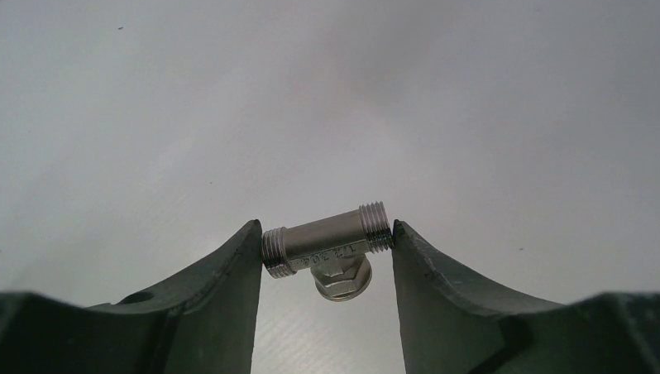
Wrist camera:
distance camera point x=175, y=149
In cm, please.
28.0 centimeters
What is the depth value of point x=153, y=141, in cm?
28.4 centimeters
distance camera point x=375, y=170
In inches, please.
9.6 inches
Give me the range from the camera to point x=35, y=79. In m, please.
0.311 meters
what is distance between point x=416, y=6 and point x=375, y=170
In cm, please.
11.3 centimeters
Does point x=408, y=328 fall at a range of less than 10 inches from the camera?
yes
